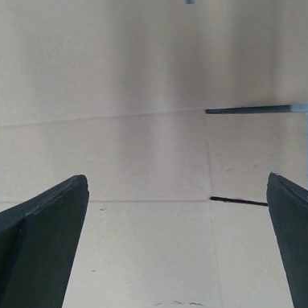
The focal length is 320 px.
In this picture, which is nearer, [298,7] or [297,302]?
[297,302]

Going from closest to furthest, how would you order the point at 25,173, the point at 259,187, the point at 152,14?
the point at 152,14 → the point at 259,187 → the point at 25,173

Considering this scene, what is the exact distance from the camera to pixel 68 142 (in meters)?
0.231

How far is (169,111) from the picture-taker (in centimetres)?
19.9

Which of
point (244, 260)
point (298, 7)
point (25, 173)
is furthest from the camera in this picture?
point (25, 173)

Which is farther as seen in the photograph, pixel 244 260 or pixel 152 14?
pixel 244 260

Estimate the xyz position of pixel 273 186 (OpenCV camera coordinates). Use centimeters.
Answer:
(5.3, 1.4, 13.7)

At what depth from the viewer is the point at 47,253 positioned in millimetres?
111

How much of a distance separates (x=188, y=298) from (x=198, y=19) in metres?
0.209

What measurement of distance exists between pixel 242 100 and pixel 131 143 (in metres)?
0.079

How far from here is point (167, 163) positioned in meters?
0.214

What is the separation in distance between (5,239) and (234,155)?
14.5 centimetres

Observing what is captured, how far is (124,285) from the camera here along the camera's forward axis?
10.62 inches

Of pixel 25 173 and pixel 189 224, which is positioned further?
pixel 25 173

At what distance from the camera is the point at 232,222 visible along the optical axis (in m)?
0.217

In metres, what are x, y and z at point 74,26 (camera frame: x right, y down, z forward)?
(-0.049, -0.079, 0.196)

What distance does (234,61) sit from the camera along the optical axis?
0.176 metres

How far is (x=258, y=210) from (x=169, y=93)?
3.84 inches

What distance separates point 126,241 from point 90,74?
0.422 ft

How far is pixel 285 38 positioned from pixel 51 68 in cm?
14.6

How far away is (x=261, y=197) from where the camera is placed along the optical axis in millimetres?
204

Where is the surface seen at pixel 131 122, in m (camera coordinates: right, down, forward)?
(-0.015, -0.021, 0.210)

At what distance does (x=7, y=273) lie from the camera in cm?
8.7
